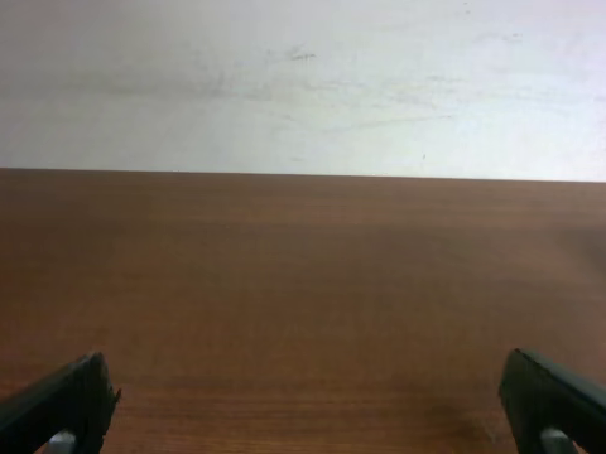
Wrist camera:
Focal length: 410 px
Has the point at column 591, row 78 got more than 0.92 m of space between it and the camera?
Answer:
No
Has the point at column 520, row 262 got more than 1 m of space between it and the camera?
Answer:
No
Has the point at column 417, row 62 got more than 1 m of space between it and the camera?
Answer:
No
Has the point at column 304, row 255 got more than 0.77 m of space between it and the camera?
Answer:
No
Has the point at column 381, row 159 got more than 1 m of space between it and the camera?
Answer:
No
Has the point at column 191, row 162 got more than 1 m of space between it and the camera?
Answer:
No
